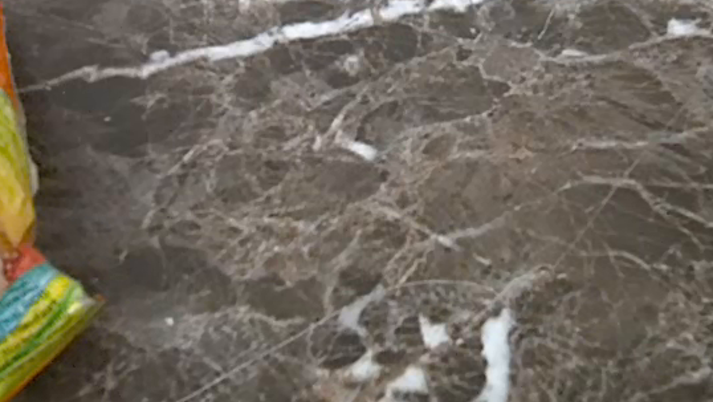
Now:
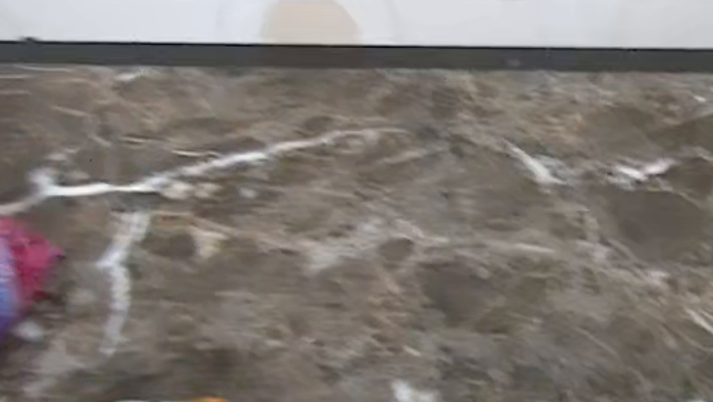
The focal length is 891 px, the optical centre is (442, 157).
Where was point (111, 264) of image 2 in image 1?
out of view
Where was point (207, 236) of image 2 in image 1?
out of view
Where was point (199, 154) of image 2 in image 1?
out of view
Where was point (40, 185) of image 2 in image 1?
out of view
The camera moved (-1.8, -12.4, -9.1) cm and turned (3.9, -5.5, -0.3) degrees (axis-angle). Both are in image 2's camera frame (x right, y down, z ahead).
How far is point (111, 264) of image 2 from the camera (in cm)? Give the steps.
In image 1: out of view, so can't triangulate
Estimated depth ≈ 39.3 cm
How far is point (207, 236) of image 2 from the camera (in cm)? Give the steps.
In image 1: out of view, so can't triangulate
Estimated depth ≈ 40.1 cm
